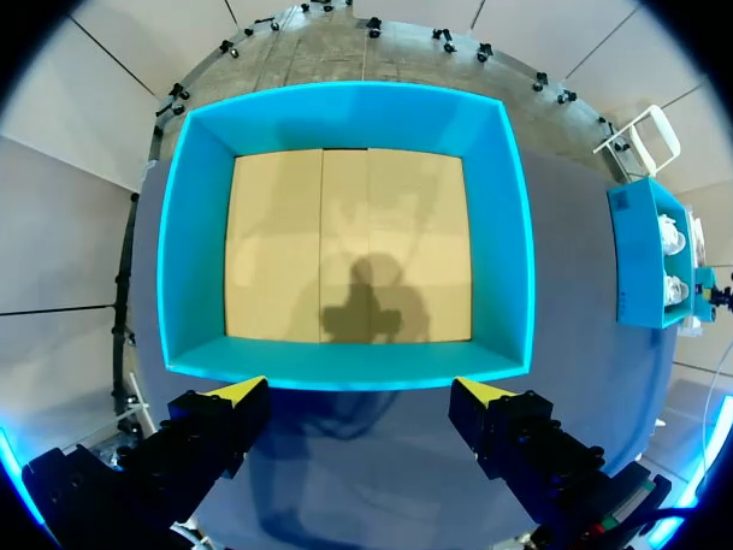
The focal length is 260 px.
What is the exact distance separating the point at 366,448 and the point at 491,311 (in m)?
0.28

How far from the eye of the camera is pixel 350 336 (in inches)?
13.04

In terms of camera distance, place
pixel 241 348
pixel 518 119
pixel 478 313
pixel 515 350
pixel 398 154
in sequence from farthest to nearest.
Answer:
pixel 518 119 → pixel 398 154 → pixel 478 313 → pixel 241 348 → pixel 515 350

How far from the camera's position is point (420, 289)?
33.7cm

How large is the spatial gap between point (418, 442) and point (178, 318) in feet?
1.24

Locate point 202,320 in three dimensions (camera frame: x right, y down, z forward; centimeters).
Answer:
(-20.6, 5.6, 26.9)

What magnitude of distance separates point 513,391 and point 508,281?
0.23m

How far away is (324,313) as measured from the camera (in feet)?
1.09

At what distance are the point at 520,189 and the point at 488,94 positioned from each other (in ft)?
5.17

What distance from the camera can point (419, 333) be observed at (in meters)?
0.33

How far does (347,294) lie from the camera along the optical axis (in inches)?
13.16

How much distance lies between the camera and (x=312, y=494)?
1.058ft

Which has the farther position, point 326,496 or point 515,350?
point 326,496

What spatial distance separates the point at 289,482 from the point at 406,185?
0.53 m

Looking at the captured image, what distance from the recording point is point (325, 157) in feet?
1.12

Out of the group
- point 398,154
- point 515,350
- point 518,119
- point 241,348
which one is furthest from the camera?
point 518,119

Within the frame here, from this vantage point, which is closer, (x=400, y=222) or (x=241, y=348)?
(x=241, y=348)

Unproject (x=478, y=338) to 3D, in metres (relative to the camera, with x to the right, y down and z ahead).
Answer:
(0.152, 0.085, 0.314)

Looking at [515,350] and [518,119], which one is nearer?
[515,350]

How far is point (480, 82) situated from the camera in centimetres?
118.9

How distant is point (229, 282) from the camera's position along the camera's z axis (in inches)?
13.00

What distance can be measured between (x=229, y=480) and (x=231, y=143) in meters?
0.59

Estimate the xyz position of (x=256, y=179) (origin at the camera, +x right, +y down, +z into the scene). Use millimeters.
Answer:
(-162, -143, 337)
